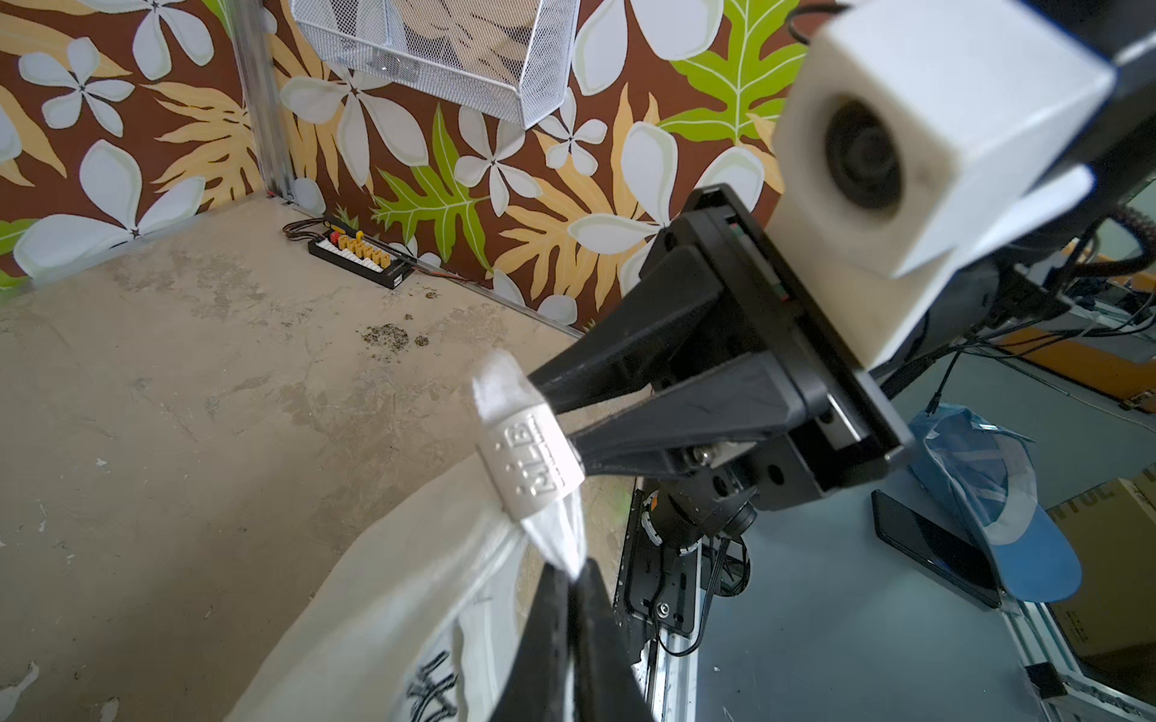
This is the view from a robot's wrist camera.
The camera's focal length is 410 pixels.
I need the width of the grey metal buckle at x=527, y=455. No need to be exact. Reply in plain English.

That'd be about 0.02 meters.

